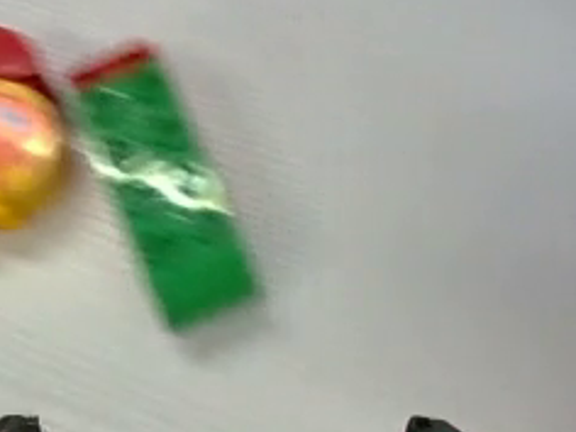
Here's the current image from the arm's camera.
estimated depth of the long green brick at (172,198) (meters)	0.287
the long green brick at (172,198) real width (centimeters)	3.1
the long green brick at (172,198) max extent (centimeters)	9.2
